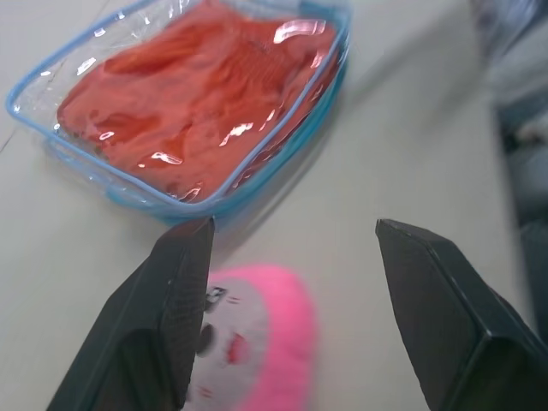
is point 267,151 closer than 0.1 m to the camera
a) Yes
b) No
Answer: b)
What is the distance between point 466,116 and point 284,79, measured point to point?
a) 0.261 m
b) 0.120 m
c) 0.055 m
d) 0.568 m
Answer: b)
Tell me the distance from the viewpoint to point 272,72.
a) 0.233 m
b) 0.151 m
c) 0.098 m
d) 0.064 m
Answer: a)
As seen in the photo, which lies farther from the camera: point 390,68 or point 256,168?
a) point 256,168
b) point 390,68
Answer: b)
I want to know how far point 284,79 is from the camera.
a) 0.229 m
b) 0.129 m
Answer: a)
